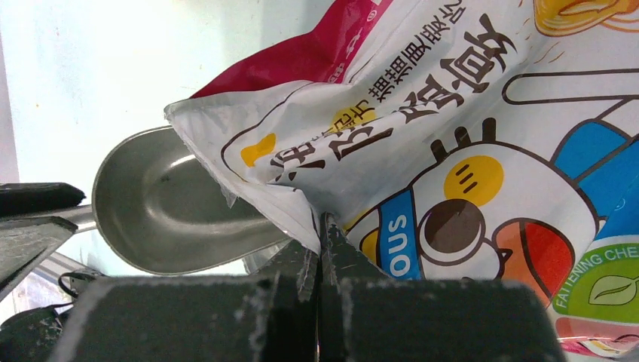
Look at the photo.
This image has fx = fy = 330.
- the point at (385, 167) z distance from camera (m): 0.189
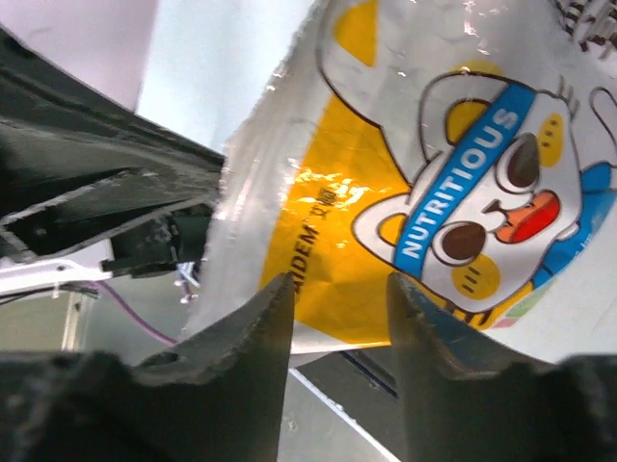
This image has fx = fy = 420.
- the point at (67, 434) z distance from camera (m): 0.033
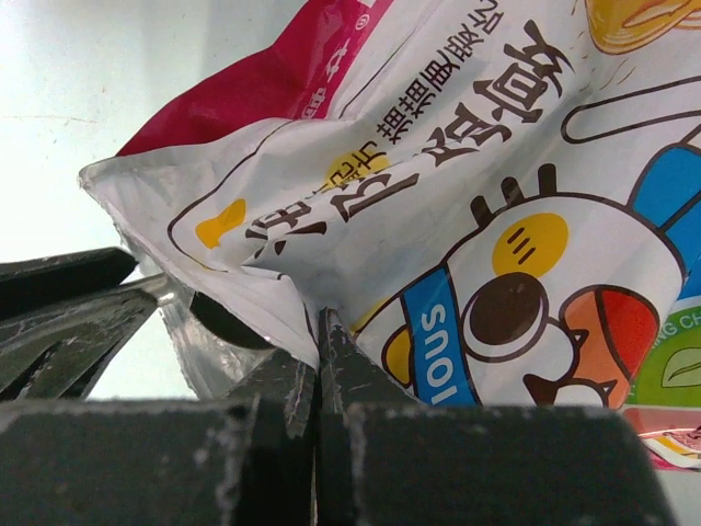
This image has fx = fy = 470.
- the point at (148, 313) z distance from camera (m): 0.186
